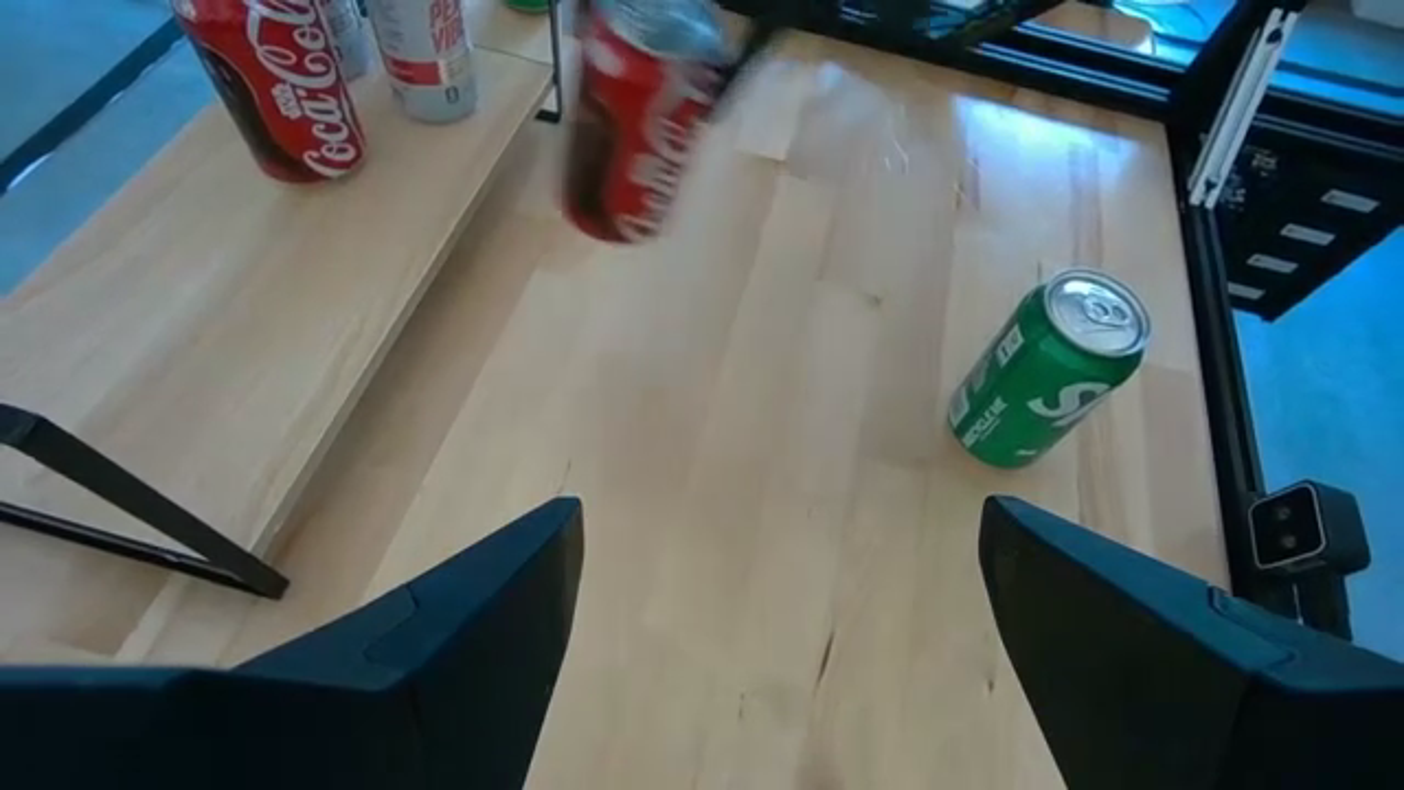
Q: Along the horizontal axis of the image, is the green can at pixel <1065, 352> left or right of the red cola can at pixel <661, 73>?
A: right
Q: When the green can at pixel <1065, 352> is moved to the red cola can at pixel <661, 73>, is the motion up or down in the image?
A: up
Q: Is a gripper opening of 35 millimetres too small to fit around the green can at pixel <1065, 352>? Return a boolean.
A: true
